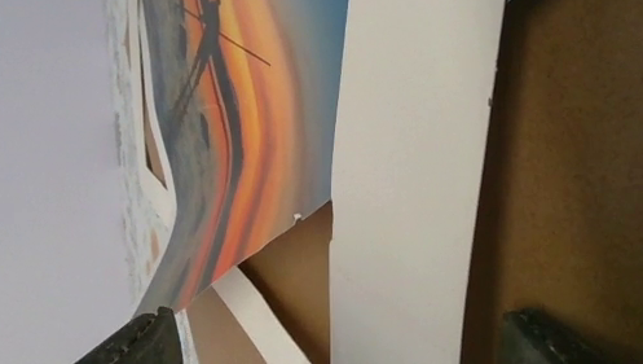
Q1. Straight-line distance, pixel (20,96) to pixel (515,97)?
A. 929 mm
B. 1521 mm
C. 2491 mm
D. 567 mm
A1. D

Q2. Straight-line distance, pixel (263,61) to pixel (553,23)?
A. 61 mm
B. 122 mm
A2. B

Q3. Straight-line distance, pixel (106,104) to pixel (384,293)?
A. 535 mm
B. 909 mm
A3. A

